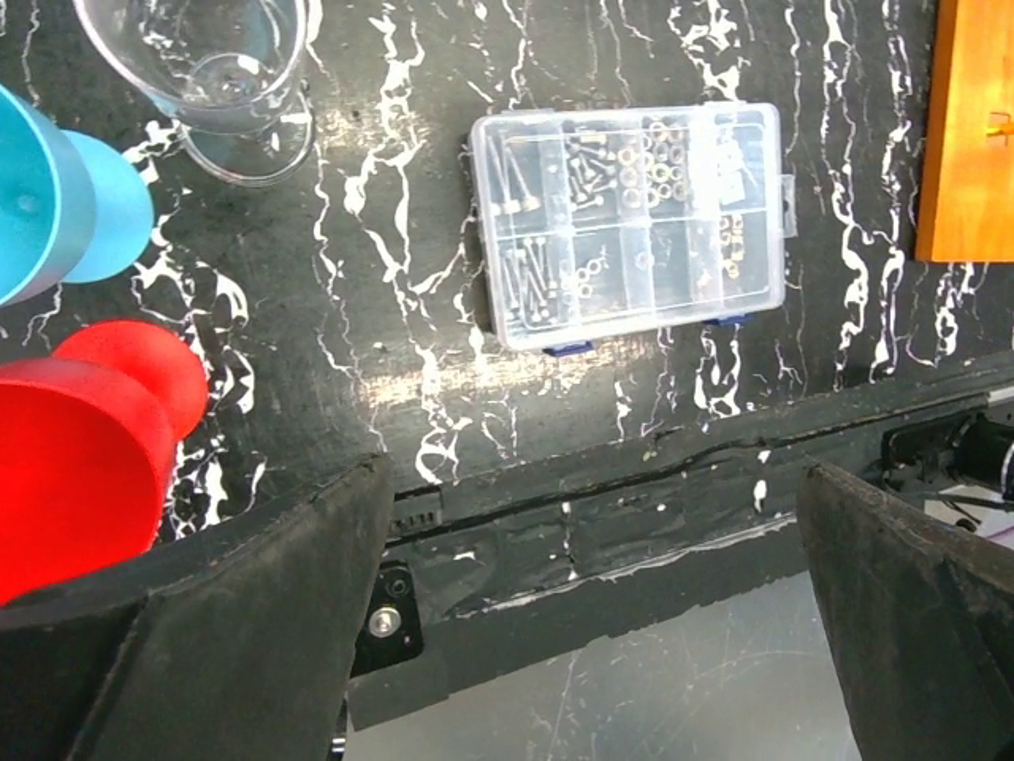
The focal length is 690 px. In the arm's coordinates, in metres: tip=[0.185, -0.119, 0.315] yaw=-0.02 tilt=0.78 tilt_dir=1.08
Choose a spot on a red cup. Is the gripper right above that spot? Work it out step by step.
Red cup: at (62, 435)
Going straight down, the gripper lands at: (394, 328)
Gap right in the image ≈ -0.140 m
Gap up in the image ≈ -0.022 m
Image right, in the arm's axes = (cos(yaw), sin(yaw)) = (cos(-0.02), sin(-0.02)) = (1.000, -0.020)
Image up, in the arm's axes = (-sin(yaw), cos(yaw)) = (0.020, 1.000)
Move = gap right × image right + gap up × image up = -0.140 × (1.000, -0.020) + (-0.022) × (0.020, 1.000) = (-0.140, -0.019) m
Goal = tip + move = (0.185, -0.119) + (-0.140, -0.019) = (0.045, -0.138) m
Length of the move = √((-0.140)² + (-0.019)²) = 0.141 m
Lined up (within 0.02 m)? 0.141 ≥ 0.02, so no
